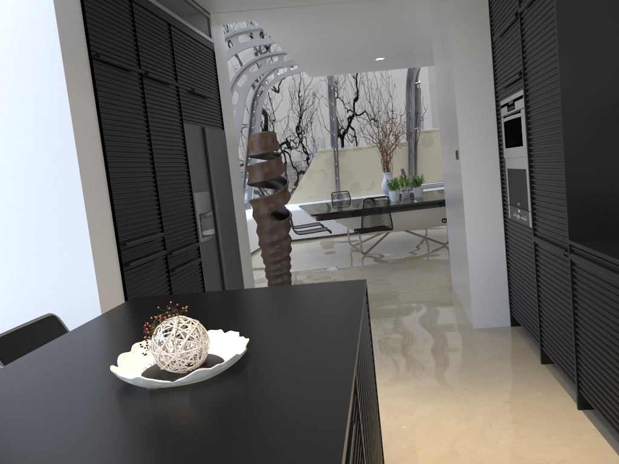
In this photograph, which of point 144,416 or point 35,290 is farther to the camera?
point 35,290

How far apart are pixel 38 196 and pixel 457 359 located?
2.69 meters

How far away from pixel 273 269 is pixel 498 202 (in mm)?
2939

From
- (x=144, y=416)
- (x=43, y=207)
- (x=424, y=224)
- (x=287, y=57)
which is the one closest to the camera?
(x=144, y=416)

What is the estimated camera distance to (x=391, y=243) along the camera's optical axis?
29.4 feet

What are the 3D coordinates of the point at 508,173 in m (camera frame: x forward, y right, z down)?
(3.70, 1.37, -0.41)

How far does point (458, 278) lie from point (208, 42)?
3.15 metres

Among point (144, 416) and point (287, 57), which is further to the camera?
point (287, 57)

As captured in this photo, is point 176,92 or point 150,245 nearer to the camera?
point 150,245

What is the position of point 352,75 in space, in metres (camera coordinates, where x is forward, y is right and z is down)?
(10.10, 0.81, -2.94)

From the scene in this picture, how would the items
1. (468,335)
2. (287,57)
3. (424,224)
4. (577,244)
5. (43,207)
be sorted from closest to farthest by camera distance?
(577,244) < (43,207) < (468,335) < (424,224) < (287,57)

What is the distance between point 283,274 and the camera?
622cm

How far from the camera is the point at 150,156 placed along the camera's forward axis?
356cm

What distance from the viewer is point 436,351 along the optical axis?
3.68 metres

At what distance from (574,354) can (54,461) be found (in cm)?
245

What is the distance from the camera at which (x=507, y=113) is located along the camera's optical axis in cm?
352

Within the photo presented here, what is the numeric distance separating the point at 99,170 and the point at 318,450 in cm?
249

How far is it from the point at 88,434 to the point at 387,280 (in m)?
5.30

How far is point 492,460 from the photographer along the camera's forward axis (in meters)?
2.31

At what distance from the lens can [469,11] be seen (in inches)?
150

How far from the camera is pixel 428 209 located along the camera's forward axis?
763 cm

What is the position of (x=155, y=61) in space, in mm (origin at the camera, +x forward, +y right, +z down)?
(3780, -1089, -1200)

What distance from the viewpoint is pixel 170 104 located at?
157 inches
